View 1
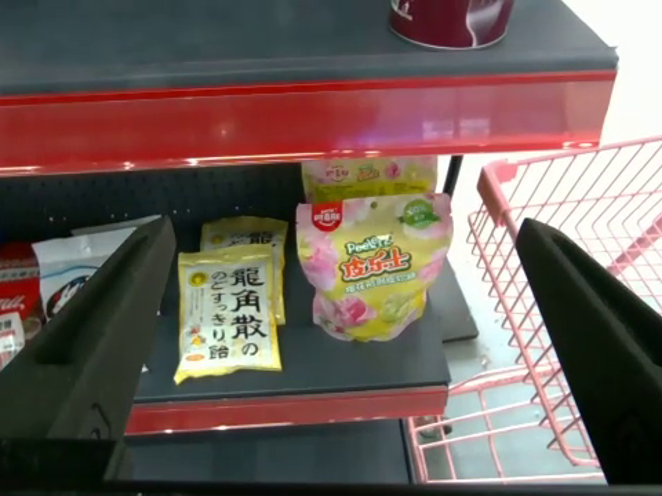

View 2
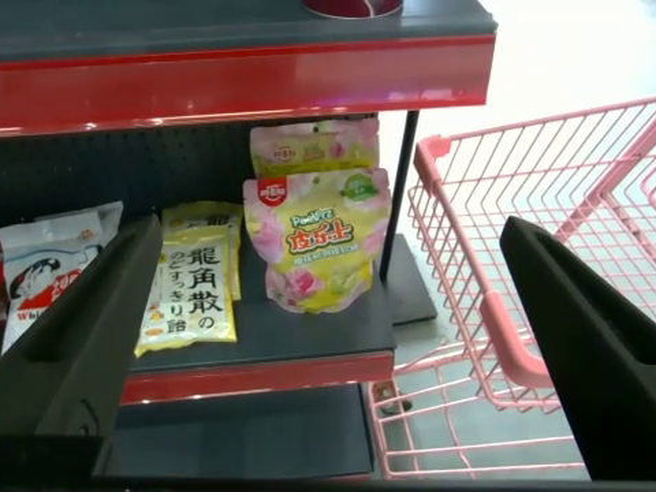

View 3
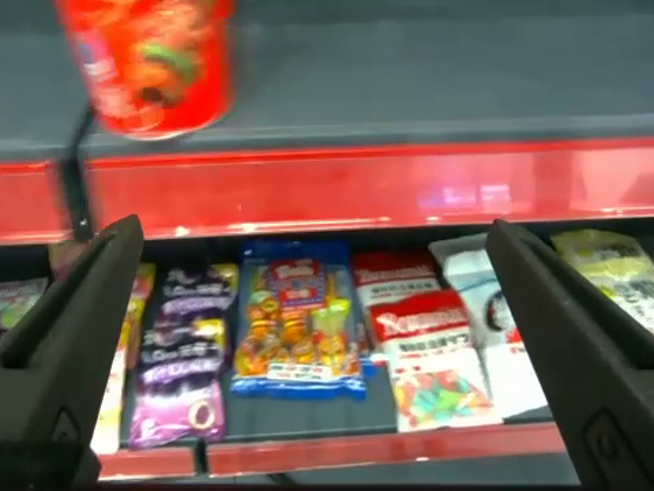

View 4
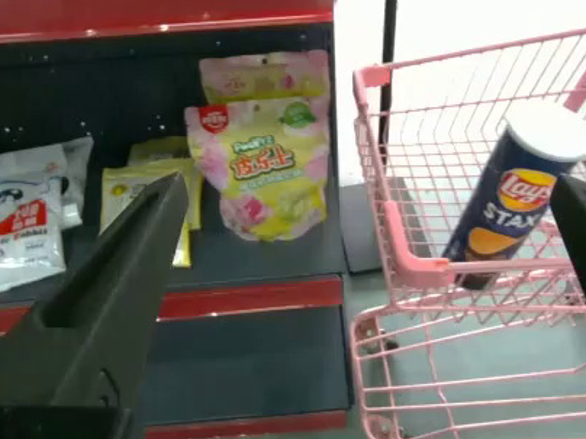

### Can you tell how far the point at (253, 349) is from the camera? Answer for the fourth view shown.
0.991 m

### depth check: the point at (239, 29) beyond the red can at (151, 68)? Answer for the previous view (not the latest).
Yes

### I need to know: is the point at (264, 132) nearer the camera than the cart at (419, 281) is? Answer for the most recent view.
No

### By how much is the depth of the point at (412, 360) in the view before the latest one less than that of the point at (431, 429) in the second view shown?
0.452 m

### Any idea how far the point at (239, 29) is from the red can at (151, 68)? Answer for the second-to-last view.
0.131 m

